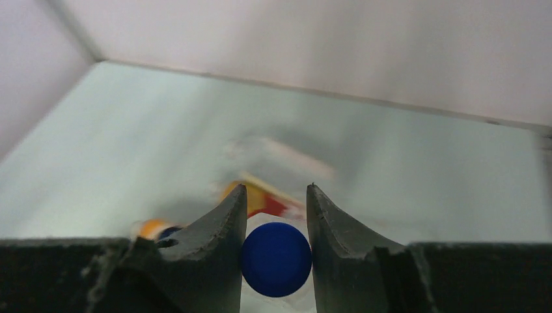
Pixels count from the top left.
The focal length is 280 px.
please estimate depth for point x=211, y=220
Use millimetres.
~96 mm
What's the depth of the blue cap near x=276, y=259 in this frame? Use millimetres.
~109 mm
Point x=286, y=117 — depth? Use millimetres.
~631 mm
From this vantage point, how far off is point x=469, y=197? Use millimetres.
~485 mm
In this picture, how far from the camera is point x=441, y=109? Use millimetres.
~602 mm
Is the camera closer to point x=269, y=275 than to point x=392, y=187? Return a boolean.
true
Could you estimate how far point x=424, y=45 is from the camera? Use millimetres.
~502 mm
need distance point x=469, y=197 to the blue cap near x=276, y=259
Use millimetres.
~504 mm
